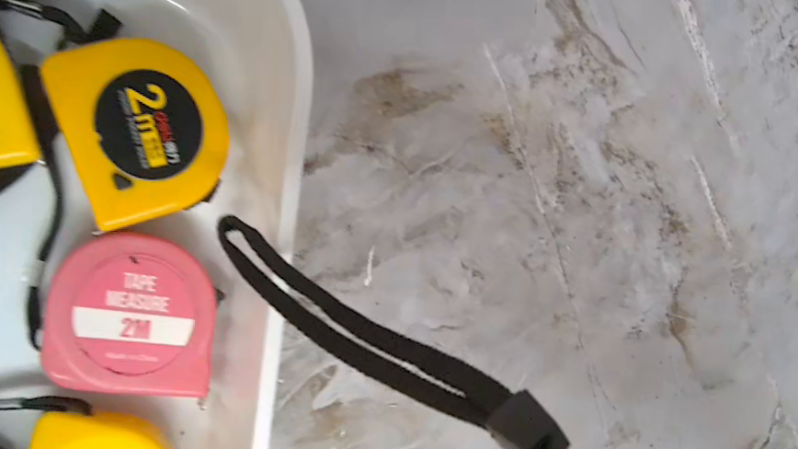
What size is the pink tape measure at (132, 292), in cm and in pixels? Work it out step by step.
Physical size ≈ 5.6 cm
Edges: (122, 393), (139, 234)
Size in the image = √((139 - 122)² + (393 - 234)²) = 160 px
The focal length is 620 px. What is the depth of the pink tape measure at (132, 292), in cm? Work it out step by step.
Distance from the camera = focal length · physical size / size in the image = 620 · 5.6 / 160 = 21.7 cm
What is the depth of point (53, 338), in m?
0.222
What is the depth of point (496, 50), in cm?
31.1
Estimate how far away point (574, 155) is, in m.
0.341
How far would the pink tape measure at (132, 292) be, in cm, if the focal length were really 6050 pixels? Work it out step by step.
Distance from the camera = focal length · physical size / size in the image = 6050 · 5.6 / 160 = 211.8 cm
